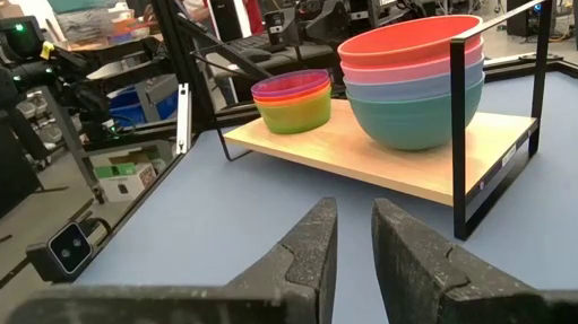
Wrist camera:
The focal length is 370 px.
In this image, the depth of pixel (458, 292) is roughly 0.054 m.
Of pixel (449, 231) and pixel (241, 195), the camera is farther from pixel (241, 195).
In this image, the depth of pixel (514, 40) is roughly 3.160 m.
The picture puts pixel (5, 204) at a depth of 3.000 m.
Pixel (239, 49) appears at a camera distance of 1.268 m.
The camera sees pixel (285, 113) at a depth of 0.519 m.
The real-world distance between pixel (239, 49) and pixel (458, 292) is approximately 1.297 m.
